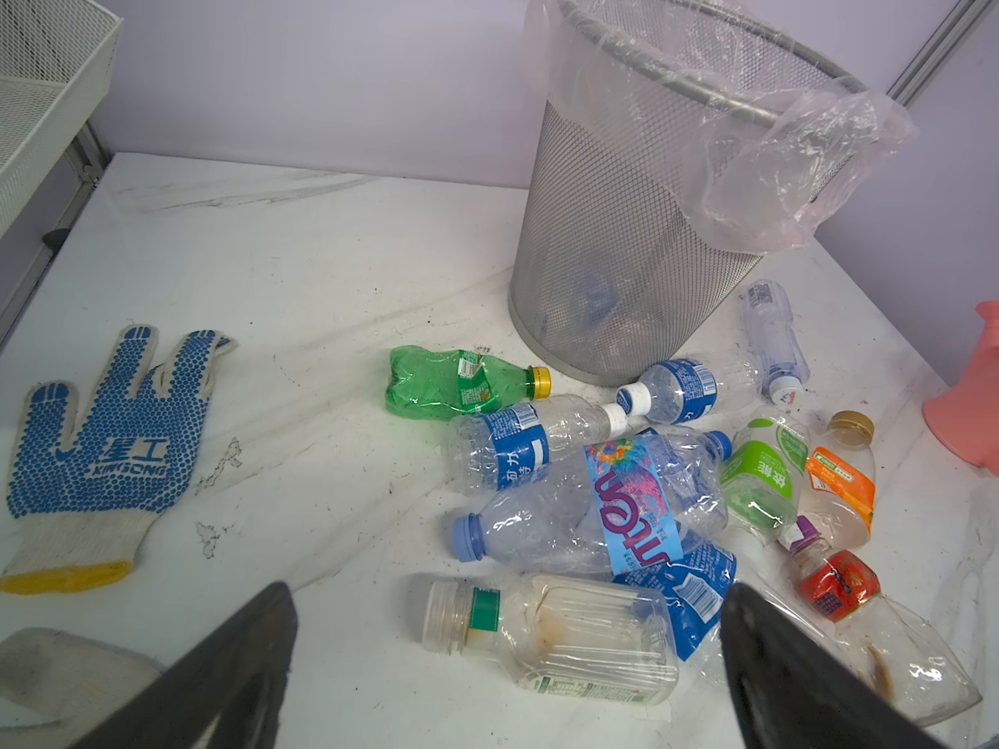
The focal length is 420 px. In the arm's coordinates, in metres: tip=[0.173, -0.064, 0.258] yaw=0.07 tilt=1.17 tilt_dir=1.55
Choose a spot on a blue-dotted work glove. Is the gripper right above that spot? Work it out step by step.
Blue-dotted work glove: at (96, 479)
Where the gripper would land: (428, 703)
Offset right in the image ≈ -0.255 m
Offset up in the image ≈ 0.121 m
Image right, in the arm's axes = (cos(yaw), sin(yaw)) = (cos(0.07), sin(0.07)) = (0.998, 0.070)
Image up, in the arm's axes = (-sin(yaw), cos(yaw)) = (-0.070, 0.998)
Move = offset right * image right + offset up * image up = -0.255 * (0.998, 0.070) + 0.121 * (-0.070, 0.998) = (-0.263, 0.103) m
Target = tip + move = (0.173, -0.064) + (-0.263, 0.103) = (-0.090, 0.039) m
Length of the move = sqrt((-0.263)^2 + 0.103^2) = 0.282 m
Lined up (within 0.02 m)? 0.282 >= 0.02, so no
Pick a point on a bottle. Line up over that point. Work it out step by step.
Bottle: at (579, 638)
Where the gripper would land: (428, 703)
Offset right in the image ≈ 0.089 m
Offset up in the image ≈ 0.030 m
Image right, in the arm's axes = (cos(yaw), sin(yaw)) = (cos(0.07), sin(0.07)) = (0.998, 0.070)
Image up, in the arm's axes = (-sin(yaw), cos(yaw)) = (-0.070, 0.998)
Move = offset right * image right + offset up * image up = 0.089 * (0.998, 0.070) + 0.030 * (-0.070, 0.998) = (0.087, 0.036) m
Target = tip + move = (0.173, -0.064) + (0.087, 0.036) = (0.260, -0.028) m
Length of the move = sqrt(0.087^2 + 0.036^2) = 0.094 m
Lined up before the move (within 0.02 m)? 0.094 >= 0.02, so no
